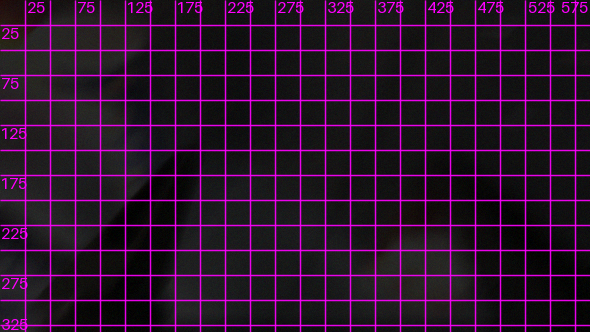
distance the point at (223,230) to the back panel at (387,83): 9.9in.
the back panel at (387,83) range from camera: 8.8in.
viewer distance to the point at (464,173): 4.0in.
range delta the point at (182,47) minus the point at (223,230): -2.7in.
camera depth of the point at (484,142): 8.7in.
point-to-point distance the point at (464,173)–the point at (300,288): 10.7in.
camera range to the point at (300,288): 13.1in.
